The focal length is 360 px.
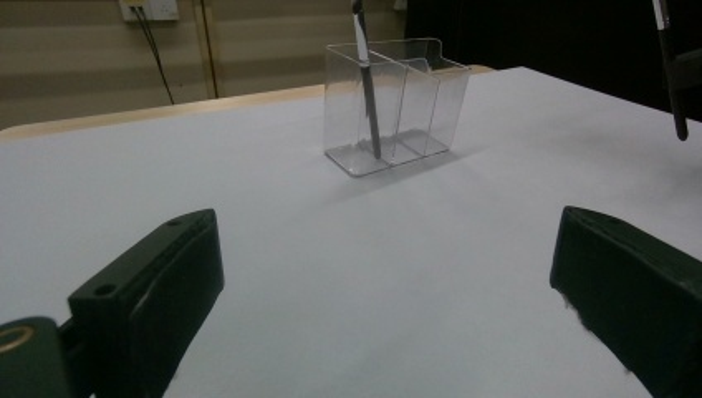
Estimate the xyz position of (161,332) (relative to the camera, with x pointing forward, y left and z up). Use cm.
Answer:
(6.5, 3.5, -2.4)

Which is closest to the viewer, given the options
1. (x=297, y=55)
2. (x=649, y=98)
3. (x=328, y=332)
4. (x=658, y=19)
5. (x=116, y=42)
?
(x=328, y=332)

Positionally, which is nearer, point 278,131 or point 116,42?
point 278,131

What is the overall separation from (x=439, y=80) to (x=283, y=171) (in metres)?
0.160

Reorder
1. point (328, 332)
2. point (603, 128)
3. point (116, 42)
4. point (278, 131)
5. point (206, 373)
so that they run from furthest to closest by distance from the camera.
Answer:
point (116, 42), point (603, 128), point (278, 131), point (328, 332), point (206, 373)

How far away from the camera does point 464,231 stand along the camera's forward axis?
0.898ft

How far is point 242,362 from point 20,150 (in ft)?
1.045

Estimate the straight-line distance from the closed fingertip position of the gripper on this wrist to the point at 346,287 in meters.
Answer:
0.118

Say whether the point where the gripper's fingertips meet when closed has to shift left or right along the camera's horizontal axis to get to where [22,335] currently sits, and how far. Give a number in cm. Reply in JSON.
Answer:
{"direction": "left", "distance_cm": 5.9}

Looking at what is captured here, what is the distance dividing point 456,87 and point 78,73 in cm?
134.5

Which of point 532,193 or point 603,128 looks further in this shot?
point 603,128

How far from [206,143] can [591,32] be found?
1.170 metres

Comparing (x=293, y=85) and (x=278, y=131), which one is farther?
(x=293, y=85)

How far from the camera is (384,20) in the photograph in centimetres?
177.3

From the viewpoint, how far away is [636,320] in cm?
6.1

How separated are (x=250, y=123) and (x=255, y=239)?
195mm

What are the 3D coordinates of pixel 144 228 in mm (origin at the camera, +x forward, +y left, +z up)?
(253, 147, -21)

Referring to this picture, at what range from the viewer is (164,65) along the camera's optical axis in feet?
4.322

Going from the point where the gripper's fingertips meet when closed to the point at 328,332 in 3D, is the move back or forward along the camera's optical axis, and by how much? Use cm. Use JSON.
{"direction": "forward", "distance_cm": 8.1}

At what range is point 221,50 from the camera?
1.419 m

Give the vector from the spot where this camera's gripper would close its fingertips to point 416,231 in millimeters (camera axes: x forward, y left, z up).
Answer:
(157, -39, -17)

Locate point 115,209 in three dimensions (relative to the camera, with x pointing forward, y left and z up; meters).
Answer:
(0.267, 0.178, -0.008)

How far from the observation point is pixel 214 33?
137.3 centimetres

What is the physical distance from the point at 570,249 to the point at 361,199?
0.225m

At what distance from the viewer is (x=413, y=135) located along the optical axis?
334mm

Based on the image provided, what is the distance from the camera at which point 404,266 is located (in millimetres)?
239

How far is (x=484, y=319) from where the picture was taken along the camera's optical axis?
209 millimetres
